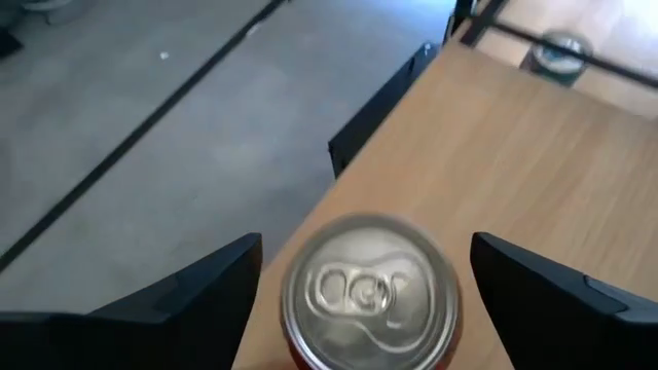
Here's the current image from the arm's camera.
Which gripper-frame move puts the fingers right at the cola can seen at (371,296)? In cm, please. 0.2 centimetres to the right, then 1.0 centimetres down, then 1.3 centimetres back
